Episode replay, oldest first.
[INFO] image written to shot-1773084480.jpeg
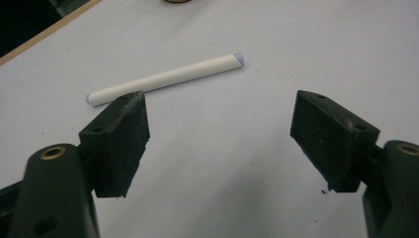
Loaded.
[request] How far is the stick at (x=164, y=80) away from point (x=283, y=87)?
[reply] Approx. 9.9 centimetres.
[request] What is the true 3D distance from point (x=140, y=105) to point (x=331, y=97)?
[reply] Approx. 12.5 centimetres.
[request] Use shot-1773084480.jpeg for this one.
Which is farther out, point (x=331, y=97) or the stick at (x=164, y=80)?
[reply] The stick at (x=164, y=80).
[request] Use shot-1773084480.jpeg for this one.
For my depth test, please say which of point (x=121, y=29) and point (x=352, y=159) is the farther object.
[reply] Point (x=121, y=29).
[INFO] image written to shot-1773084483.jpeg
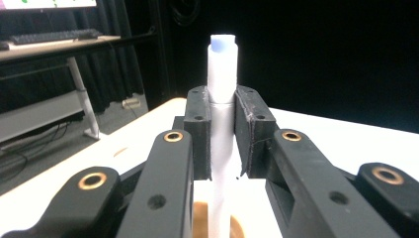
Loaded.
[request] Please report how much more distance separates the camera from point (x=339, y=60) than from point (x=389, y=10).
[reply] Approx. 12.1 centimetres.
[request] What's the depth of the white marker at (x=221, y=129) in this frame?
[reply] Approx. 11.5 centimetres.
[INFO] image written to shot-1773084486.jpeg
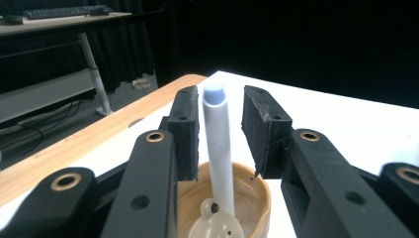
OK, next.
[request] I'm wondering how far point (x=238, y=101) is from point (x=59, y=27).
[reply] Approx. 83.3 centimetres.
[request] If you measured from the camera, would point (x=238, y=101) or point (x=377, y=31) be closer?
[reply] Point (x=238, y=101).
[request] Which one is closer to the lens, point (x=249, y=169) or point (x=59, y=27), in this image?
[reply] Point (x=249, y=169).
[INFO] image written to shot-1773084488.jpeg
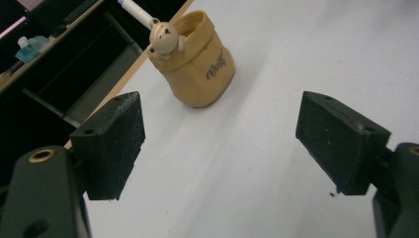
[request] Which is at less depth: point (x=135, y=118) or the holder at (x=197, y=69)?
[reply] Point (x=135, y=118).
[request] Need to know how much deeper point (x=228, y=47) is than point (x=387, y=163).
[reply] Approx. 24.3 centimetres.
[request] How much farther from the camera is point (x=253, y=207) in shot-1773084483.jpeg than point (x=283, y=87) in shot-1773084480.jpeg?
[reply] 9.3 centimetres.
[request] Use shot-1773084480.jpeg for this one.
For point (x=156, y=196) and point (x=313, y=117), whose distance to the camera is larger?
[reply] Point (x=156, y=196).
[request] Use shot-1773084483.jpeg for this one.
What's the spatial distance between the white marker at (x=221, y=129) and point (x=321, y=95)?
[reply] Approx. 84.9 centimetres.
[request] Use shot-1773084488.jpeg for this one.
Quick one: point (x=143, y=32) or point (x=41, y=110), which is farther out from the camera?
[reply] Point (x=143, y=32).
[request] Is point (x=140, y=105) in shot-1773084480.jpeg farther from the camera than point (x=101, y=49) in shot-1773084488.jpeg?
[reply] No.
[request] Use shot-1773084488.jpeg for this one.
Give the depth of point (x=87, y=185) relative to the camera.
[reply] Approx. 7.4 centimetres.
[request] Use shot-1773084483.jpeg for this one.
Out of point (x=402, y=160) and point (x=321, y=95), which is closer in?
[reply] Point (x=402, y=160).
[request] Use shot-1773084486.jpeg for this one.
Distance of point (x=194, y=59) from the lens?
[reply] Approx. 118.0 centimetres.
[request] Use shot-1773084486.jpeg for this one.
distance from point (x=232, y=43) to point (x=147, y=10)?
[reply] Approx. 57.4 centimetres.
